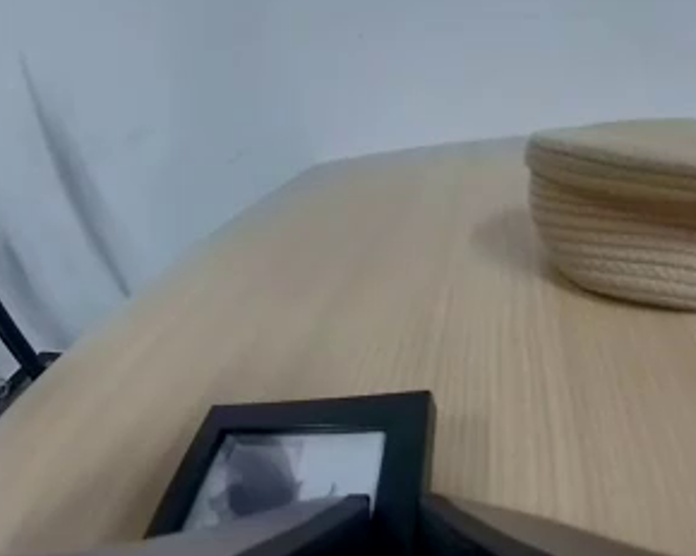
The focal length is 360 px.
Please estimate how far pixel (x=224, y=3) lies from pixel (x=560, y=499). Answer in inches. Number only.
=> 40.9
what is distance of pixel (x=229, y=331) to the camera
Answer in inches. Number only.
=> 11.4
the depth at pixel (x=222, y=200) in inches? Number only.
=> 40.7
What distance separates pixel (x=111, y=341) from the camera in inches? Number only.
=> 13.3
